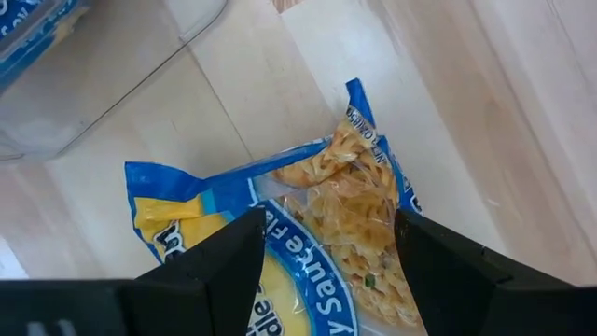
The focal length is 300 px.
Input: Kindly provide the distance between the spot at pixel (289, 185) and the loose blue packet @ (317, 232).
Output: 2.1 cm
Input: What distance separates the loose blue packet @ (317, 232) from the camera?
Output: 11.6 cm
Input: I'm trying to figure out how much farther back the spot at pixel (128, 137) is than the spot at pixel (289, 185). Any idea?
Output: 2.1 cm
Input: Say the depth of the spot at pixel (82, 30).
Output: 13.1 cm
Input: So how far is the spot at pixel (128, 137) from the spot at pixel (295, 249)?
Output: 8.9 cm
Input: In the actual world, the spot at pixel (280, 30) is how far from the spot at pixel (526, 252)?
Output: 13.5 cm
